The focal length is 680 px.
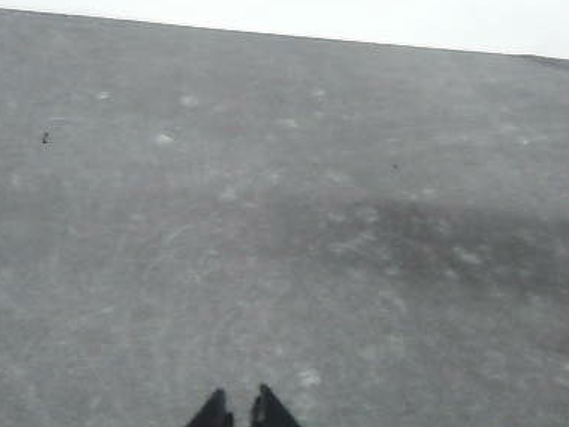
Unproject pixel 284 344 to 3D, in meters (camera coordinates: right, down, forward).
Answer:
(0.000, 0.060, 0.309)

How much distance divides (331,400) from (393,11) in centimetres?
54.3

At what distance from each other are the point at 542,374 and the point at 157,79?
388 mm

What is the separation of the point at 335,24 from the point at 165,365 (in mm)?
530

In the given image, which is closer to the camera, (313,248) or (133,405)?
(133,405)

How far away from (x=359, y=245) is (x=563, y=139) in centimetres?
27.2

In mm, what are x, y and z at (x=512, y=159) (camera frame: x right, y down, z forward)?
(170, -40, 530)

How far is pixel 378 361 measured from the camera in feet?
1.015

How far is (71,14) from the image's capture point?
0.694 meters

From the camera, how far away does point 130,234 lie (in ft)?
1.208

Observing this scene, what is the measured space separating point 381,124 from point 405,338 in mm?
265

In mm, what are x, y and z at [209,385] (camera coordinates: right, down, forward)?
(-31, 71, 280)

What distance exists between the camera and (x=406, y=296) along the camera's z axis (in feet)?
1.168

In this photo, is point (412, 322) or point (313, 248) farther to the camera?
point (313, 248)

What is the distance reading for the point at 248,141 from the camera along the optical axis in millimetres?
496

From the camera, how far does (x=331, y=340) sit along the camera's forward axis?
31.7 centimetres

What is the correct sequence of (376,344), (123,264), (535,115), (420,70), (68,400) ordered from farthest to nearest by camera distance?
(420,70), (535,115), (123,264), (376,344), (68,400)

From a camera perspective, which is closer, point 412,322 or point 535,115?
point 412,322

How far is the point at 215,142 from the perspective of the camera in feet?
1.594

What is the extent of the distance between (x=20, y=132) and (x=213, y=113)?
0.145 meters

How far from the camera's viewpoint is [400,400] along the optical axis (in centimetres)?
29.0

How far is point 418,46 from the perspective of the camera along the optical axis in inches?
29.89

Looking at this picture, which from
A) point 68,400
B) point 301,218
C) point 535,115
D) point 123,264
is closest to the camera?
point 68,400
